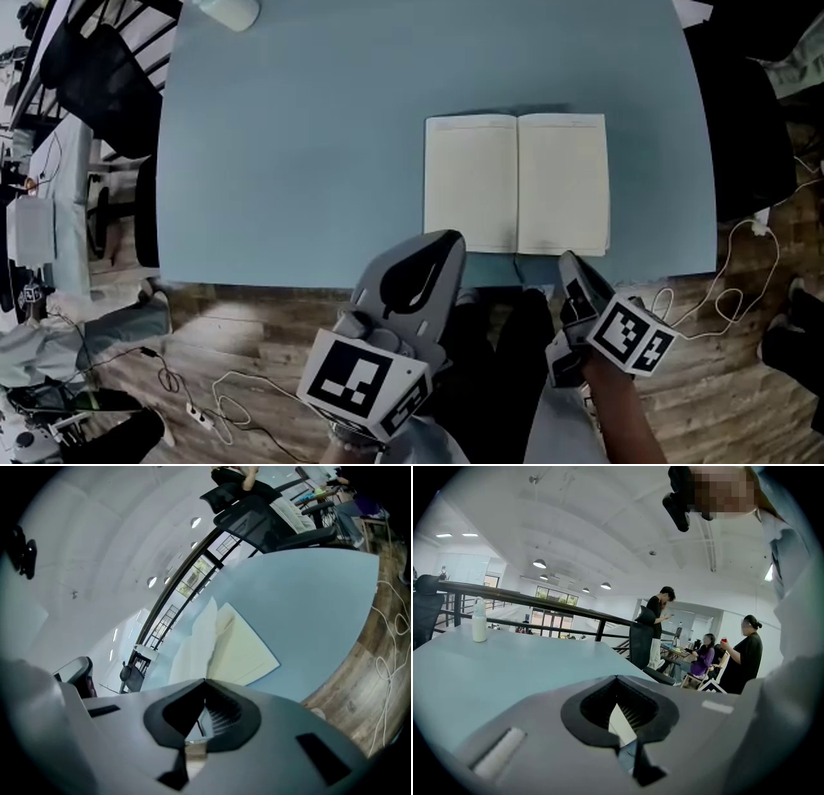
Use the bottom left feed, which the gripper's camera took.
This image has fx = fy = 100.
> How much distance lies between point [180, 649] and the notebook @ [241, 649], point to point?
I'd say 243 mm.
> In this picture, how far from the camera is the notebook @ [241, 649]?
143 mm or so.
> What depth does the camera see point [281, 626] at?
113 mm.
